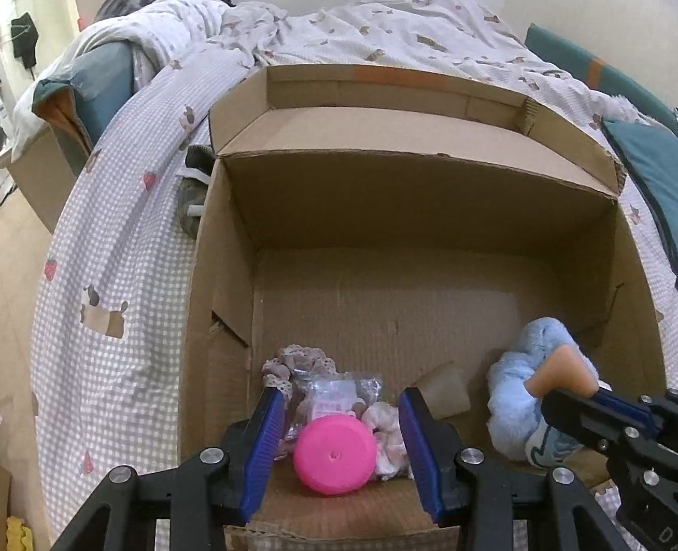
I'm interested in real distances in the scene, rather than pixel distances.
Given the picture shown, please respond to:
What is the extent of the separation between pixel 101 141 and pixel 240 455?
454 mm

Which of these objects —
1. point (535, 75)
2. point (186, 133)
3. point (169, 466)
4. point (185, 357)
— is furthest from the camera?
point (535, 75)

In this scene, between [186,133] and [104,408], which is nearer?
[104,408]

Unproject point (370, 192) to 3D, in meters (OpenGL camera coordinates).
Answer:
(0.020, 0.052, -0.193)

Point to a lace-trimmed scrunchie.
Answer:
(292,365)

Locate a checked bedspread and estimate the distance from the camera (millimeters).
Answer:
[101,290], 245 millimeters

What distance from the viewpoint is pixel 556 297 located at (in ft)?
0.810

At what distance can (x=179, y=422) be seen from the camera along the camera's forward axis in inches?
4.11

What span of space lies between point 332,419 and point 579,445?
14.8cm

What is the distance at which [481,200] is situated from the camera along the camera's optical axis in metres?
0.197

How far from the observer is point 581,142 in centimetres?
21.1

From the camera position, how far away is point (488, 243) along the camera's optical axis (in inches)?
9.78

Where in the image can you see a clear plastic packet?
(340,396)

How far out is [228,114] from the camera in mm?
184

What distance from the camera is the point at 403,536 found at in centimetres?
9.0

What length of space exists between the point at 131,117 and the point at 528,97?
1.637 ft

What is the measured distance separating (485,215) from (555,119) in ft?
0.565

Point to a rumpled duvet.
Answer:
(345, 25)

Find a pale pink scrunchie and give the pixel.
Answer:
(389, 437)

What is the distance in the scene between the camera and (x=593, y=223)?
0.656 feet

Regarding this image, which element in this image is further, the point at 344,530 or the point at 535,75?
the point at 535,75

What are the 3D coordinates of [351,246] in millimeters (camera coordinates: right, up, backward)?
(10, 23, -255)
